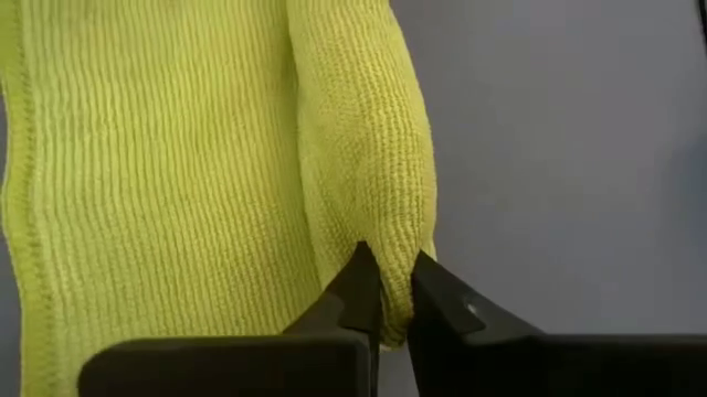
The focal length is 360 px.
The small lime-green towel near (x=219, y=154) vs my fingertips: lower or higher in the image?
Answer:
higher
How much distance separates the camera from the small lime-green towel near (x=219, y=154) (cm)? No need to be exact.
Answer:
12 cm
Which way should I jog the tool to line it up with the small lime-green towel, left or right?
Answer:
left
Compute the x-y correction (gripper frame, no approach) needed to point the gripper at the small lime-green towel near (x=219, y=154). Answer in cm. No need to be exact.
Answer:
left: 6 cm and up: 3 cm
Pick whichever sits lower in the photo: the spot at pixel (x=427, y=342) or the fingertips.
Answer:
the spot at pixel (x=427, y=342)
